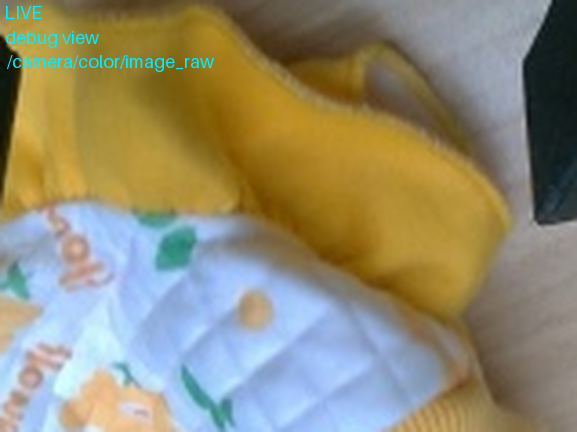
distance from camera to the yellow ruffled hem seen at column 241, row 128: 13.8 centimetres.
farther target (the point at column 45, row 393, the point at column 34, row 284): The point at column 45, row 393.
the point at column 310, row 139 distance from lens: 13.6 centimetres.
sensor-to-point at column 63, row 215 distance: 14.6 centimetres.
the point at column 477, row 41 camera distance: 14.0 centimetres.
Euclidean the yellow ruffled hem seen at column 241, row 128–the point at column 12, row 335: 6.3 centimetres.
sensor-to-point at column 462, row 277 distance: 14.5 centimetres.
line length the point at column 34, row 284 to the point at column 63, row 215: 1.4 centimetres.
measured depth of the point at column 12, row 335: 15.8 centimetres.
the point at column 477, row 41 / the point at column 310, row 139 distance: 3.6 centimetres.
